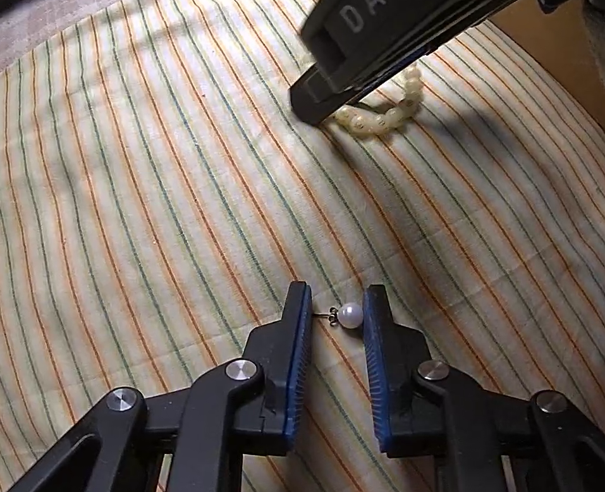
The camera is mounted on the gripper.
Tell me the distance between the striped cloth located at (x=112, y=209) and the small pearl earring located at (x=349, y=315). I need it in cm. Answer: 9.4 cm
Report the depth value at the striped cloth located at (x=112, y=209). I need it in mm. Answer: 134 mm
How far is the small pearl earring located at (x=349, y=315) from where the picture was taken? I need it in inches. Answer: 4.7 in
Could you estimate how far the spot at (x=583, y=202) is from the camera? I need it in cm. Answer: 13.9 cm
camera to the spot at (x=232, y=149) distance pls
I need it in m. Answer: 0.144 m
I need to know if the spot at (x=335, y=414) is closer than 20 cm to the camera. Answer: Yes
